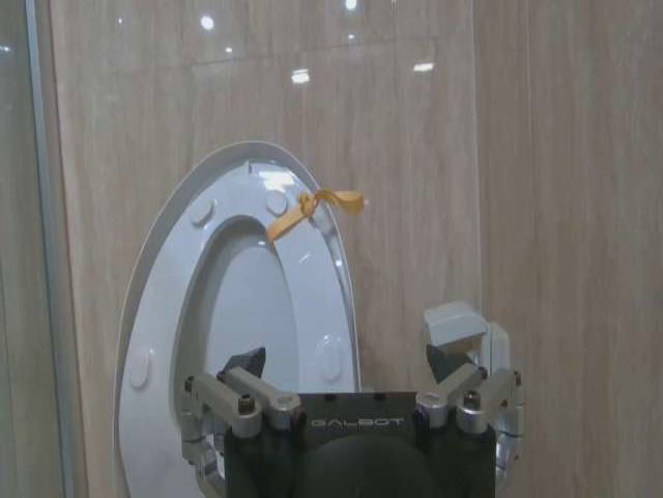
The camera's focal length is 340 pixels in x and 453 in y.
(1) Roughly how far is the spot at pixel (88, 213) from the spot at pixel (616, 398) in the actual scene?
Solution: approx. 110.5 cm
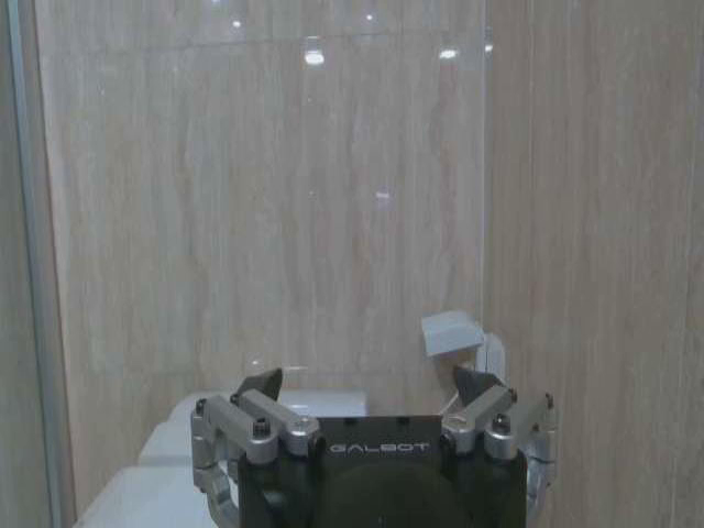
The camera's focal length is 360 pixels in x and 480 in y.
(2) Roughly how far is the spot at pixel (441, 294) from the spot at pixel (42, 36) in the actual scene?
Solution: approx. 104.6 cm
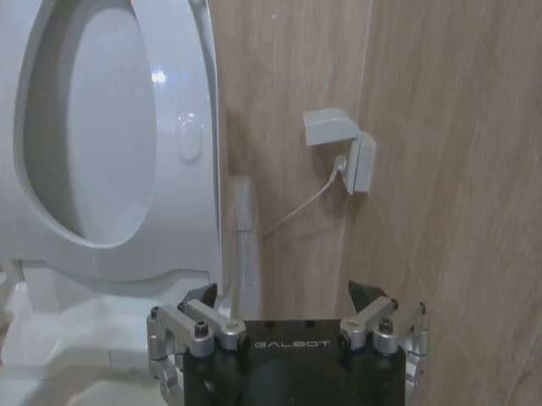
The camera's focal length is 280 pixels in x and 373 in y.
(3) Roughly how far is the spot at pixel (43, 64) from the spot at pixel (185, 244) in the actual scene?
Solution: approx. 27.9 cm
